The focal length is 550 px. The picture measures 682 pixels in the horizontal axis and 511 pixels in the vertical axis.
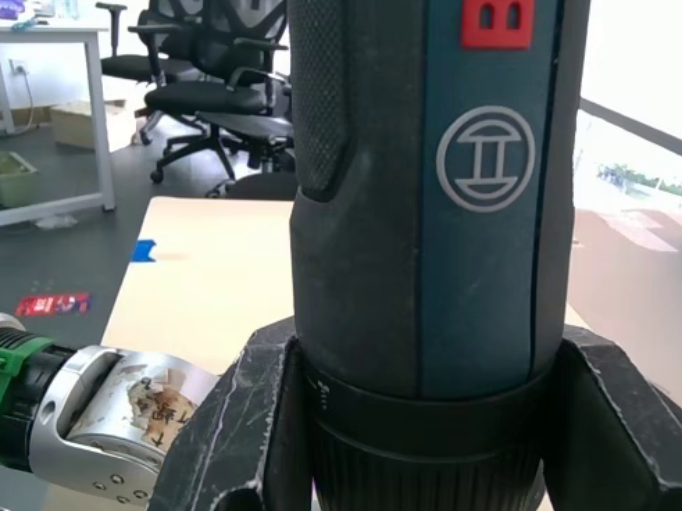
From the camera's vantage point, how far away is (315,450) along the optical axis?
0.265 feet

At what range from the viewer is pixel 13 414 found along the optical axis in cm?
22.0

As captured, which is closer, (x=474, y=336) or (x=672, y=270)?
(x=474, y=336)

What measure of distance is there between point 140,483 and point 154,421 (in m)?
0.02

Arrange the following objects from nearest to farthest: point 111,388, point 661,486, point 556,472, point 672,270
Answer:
point 661,486
point 556,472
point 111,388
point 672,270

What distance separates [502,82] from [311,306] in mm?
36

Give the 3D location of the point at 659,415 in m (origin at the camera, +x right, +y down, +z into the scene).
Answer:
(0.037, 0.019, 0.060)

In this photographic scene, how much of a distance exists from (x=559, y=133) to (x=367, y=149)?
2.2 cm

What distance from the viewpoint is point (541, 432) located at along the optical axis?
0.08 metres

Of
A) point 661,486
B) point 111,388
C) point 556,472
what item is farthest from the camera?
point 111,388

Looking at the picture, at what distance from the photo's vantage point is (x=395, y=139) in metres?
0.06

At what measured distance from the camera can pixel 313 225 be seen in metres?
0.07

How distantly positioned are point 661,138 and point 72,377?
104.9 centimetres

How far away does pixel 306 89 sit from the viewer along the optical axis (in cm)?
6.5

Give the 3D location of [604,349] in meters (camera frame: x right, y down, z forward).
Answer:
(0.036, 0.013, 0.072)

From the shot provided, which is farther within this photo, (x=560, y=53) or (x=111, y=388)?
(x=111, y=388)

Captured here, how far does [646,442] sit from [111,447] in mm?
204

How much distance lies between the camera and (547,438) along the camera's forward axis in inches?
3.11

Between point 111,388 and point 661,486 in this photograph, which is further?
point 111,388

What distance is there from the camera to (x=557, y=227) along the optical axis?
66mm

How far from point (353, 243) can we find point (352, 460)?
31 mm

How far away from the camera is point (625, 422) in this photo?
59mm

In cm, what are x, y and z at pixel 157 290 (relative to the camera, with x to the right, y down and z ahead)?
(-14.5, 2.9, 45.0)
